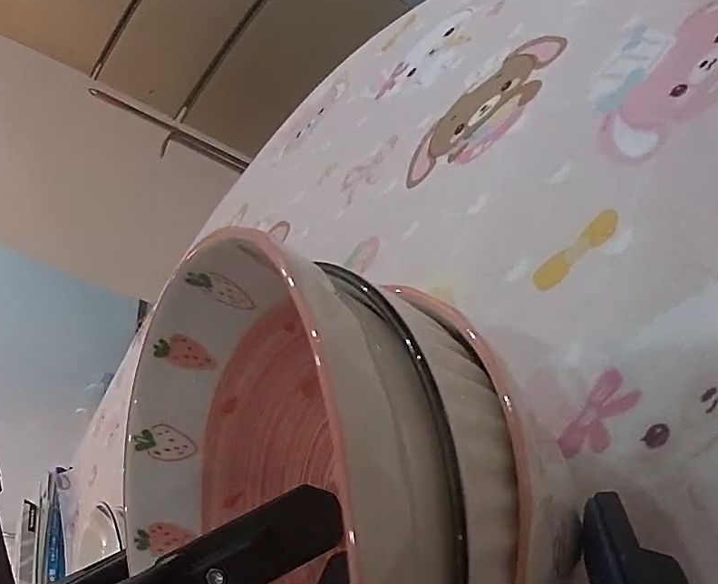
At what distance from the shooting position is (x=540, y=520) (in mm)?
87

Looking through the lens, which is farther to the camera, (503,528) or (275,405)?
(275,405)

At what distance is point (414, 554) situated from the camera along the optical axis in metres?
0.07

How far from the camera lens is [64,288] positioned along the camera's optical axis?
345.0cm

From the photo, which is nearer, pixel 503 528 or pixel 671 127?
pixel 503 528

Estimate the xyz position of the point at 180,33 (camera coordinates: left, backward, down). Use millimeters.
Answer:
(421, -1103, -571)

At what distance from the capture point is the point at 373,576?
0.07 m

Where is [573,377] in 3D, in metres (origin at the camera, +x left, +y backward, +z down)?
(-0.062, -0.151, 0.024)

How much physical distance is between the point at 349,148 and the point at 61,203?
1.82m

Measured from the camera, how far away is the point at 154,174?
1.80m

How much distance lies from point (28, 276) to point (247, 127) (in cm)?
280.2

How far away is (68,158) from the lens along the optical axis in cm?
168.8

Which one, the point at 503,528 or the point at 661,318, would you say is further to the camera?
the point at 661,318

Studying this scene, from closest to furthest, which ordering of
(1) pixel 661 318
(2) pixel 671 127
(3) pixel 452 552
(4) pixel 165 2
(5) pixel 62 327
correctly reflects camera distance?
1. (3) pixel 452 552
2. (1) pixel 661 318
3. (2) pixel 671 127
4. (4) pixel 165 2
5. (5) pixel 62 327

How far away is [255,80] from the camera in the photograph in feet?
3.99

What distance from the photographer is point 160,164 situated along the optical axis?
1779 mm

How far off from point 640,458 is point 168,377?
0.422 ft

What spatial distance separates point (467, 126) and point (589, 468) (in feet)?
0.55

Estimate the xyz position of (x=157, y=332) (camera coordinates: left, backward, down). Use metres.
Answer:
(0.056, -0.147, 0.010)

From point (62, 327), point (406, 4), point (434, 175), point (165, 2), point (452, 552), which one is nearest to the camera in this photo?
point (452, 552)

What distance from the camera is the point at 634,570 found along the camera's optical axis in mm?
77

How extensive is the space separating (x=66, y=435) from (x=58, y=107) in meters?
1.95

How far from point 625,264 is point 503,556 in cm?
10.4
